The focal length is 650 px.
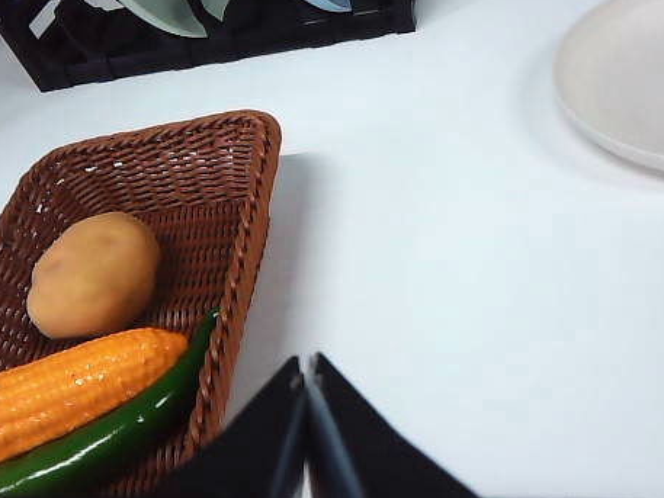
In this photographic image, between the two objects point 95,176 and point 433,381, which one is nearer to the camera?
point 433,381

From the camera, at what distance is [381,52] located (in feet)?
1.834

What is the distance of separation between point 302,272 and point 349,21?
0.870 feet

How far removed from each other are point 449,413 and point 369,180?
0.609 ft

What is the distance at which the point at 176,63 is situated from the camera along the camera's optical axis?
0.636 metres

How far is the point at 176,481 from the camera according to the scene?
0.082 meters

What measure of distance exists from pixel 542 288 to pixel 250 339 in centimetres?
16.9

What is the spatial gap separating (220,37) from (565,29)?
0.301 meters

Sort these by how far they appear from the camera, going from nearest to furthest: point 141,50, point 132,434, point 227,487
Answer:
point 227,487 < point 132,434 < point 141,50

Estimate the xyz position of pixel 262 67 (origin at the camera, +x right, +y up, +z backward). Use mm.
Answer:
(-64, 167, -599)

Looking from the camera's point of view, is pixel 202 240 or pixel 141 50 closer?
pixel 202 240

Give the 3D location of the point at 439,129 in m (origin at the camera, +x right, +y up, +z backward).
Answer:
(0.077, 0.085, -0.471)

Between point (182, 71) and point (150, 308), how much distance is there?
1.031 feet

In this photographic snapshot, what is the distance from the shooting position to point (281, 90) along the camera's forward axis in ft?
1.854

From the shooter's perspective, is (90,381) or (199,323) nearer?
(90,381)

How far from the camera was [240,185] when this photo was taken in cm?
45.2

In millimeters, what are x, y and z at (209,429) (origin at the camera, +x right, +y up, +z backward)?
(-53, -79, -285)

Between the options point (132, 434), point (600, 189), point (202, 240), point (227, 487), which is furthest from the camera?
point (202, 240)

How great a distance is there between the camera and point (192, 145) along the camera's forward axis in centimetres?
44.5

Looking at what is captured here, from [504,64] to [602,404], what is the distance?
0.936 feet

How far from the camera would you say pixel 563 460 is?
0.972 feet

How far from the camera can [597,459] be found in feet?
0.960

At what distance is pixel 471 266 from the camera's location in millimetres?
382
